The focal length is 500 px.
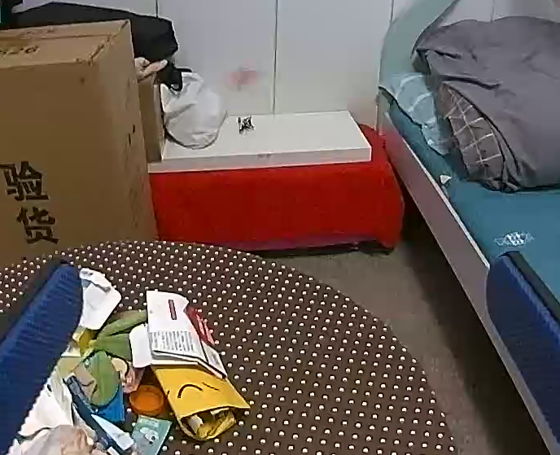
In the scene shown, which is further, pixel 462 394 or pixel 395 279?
pixel 395 279

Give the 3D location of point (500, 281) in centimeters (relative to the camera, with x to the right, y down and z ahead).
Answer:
(5.0, 1.4, 10.9)

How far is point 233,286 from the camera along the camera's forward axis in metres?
0.555

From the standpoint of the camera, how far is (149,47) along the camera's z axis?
135.8 centimetres

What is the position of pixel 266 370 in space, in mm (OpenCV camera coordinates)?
(-12, 135, 458)

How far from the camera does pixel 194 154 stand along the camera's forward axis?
1481 mm

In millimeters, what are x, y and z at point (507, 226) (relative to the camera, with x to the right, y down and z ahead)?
(527, 17, 1091)

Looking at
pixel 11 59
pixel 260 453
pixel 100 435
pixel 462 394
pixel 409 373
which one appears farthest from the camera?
pixel 462 394

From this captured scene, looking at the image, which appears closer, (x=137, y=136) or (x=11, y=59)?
(x=11, y=59)

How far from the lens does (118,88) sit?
1040 millimetres

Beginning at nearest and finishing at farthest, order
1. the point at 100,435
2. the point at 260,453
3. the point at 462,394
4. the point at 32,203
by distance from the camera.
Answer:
the point at 100,435 < the point at 260,453 < the point at 32,203 < the point at 462,394

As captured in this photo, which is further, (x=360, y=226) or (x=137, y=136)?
(x=360, y=226)

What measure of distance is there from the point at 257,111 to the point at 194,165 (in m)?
0.386

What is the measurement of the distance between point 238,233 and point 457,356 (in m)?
0.752

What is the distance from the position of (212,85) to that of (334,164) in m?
0.510

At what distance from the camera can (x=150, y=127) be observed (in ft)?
4.575

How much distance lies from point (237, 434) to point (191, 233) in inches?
46.48

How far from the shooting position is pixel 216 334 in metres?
0.497

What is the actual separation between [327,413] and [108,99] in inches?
31.30

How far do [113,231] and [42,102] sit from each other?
34.1cm

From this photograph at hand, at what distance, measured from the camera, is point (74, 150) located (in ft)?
3.246

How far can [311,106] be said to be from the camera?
1733mm

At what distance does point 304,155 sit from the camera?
150.1cm
